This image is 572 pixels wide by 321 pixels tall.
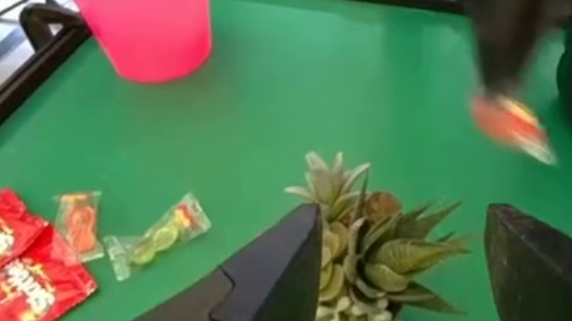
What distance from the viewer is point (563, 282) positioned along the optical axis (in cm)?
6.6

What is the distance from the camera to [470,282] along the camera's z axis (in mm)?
375

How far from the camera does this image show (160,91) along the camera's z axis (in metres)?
0.55

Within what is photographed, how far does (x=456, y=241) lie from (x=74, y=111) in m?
0.42

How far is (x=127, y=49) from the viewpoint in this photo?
1.722 ft

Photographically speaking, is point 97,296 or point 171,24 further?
point 171,24

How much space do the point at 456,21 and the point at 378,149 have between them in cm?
23.7

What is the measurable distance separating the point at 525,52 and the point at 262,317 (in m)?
0.21

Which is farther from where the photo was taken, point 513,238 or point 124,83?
point 124,83

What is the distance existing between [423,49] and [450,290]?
29.8 centimetres

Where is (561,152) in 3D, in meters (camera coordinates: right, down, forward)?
(0.258, -0.007, 0.448)

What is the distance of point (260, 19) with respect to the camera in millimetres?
626

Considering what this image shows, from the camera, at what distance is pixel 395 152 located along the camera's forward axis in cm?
46.6

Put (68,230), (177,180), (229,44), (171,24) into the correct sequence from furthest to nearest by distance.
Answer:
(229,44) > (171,24) > (177,180) > (68,230)

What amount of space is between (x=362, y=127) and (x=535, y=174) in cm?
16.5

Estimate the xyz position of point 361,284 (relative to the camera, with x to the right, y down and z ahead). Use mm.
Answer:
(44, 72, 295)

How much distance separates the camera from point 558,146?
0.45m

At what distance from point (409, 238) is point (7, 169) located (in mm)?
382

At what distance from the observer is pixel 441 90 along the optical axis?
0.52 m

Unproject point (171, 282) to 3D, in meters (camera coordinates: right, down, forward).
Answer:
(-0.085, 0.093, 0.401)

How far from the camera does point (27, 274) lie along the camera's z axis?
410 mm

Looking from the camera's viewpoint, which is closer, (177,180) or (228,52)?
(177,180)

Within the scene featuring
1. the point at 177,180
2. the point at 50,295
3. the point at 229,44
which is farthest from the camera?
the point at 229,44
